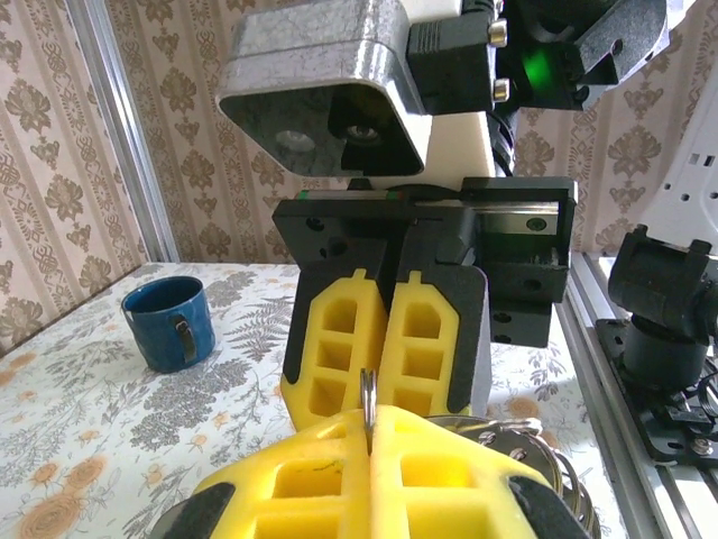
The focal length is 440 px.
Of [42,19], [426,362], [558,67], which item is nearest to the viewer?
[426,362]

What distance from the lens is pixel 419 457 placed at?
0.234ft

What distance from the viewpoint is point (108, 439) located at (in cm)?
42.0

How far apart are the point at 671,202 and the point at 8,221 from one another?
2.538ft

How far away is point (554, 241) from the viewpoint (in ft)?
0.45

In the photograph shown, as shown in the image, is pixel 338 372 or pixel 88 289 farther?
pixel 88 289

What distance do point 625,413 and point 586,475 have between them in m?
0.09

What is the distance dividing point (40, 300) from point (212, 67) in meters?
0.44

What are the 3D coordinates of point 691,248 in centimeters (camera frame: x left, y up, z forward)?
(-25.2, 1.6, 33.2)

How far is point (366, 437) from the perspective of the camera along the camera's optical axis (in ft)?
0.25

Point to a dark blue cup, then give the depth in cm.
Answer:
(162,331), 47.3 cm

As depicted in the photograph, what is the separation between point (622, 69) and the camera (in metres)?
0.19

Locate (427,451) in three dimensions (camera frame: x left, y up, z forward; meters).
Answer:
(-0.011, -0.030, 0.072)

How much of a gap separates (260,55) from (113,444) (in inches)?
17.35

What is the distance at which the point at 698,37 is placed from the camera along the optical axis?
544mm

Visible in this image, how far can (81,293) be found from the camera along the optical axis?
0.71 metres

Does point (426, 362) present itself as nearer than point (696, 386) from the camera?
Yes

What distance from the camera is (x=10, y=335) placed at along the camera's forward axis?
1.958 ft
